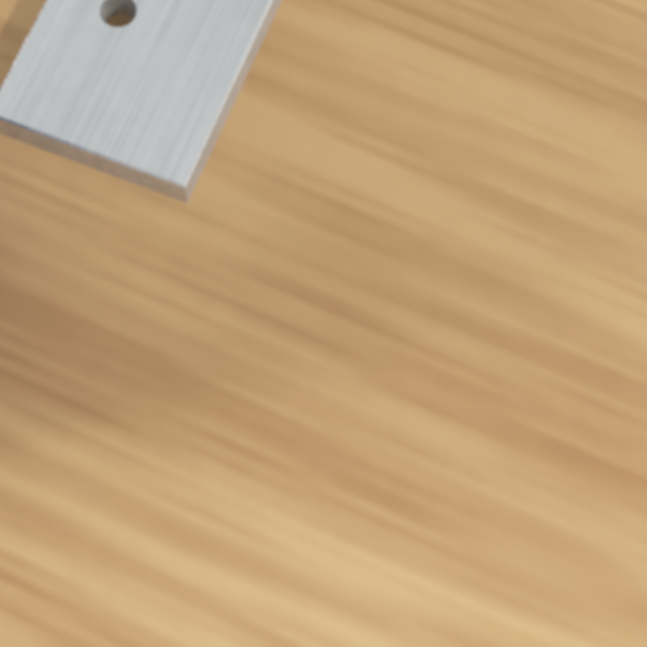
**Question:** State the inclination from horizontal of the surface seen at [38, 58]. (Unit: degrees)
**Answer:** 0 degrees

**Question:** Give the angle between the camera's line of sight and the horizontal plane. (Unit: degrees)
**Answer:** 70 degrees

